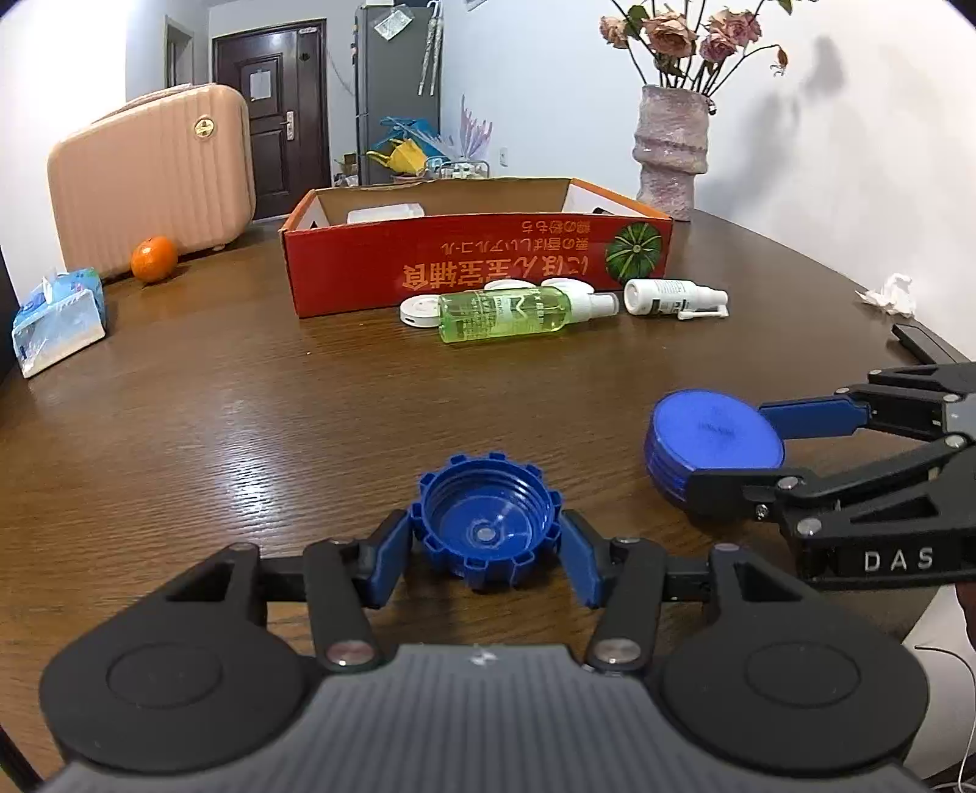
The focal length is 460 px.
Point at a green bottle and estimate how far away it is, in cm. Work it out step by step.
Position in the image: (503, 312)
Endpoints: (526, 288), (530, 333)
Apparent size = sqrt((530 - 526)^2 + (333 - 288)^2) = 45 px
True size: about 3.0 cm
Depth = focal length * true size / apparent size = 460 * 3.0 / 45 = 30.7 cm
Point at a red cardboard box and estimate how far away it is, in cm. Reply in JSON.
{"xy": [479, 232], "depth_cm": 32.5}
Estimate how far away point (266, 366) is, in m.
0.27
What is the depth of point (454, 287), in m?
0.35
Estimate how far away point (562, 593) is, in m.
0.15
